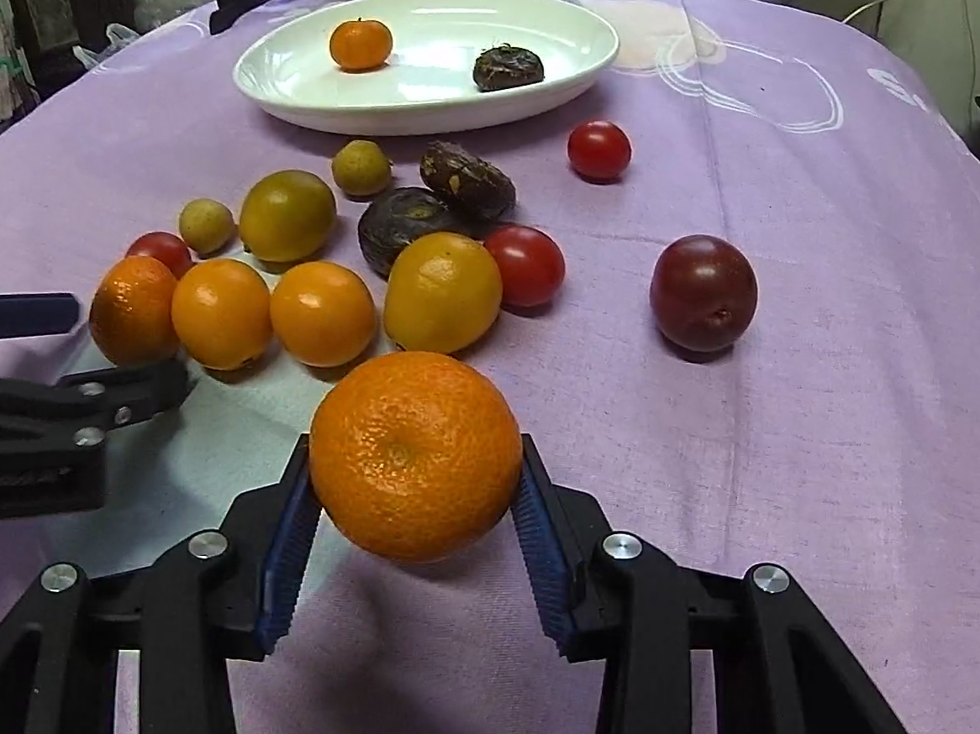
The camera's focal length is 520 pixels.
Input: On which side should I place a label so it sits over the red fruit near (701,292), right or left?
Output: right
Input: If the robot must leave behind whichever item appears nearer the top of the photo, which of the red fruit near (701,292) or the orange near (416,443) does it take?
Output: the orange
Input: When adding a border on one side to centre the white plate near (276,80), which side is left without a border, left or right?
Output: right
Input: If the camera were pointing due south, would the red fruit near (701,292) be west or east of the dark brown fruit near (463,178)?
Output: west
